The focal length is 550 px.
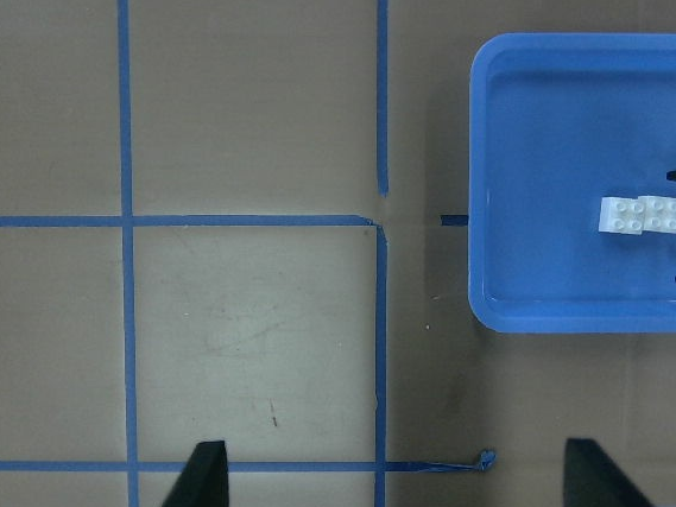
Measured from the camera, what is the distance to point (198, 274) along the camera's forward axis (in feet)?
1.724

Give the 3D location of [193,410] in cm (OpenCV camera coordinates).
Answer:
(-13.9, 15.0, 53.5)

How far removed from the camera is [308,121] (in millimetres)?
513

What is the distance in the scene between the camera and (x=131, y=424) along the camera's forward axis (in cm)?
53.7

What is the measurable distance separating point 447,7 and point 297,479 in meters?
0.468

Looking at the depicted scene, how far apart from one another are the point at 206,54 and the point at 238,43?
31 millimetres

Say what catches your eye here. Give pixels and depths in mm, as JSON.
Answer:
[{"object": "tray", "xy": [543, 126], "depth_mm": 507}]

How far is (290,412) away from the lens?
532 millimetres

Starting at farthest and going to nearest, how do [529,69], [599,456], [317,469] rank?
[317,469] → [529,69] → [599,456]

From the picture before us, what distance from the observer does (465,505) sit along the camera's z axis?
53.4cm

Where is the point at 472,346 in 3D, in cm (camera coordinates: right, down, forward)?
(12.8, 8.9, 52.3)

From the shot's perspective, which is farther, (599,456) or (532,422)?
(532,422)

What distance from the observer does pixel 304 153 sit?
0.515 metres

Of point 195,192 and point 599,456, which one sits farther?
point 195,192

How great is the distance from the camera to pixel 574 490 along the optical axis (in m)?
0.137

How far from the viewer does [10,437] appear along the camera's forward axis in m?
0.541

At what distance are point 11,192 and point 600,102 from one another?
55.7cm

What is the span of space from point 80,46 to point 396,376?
1.400 feet
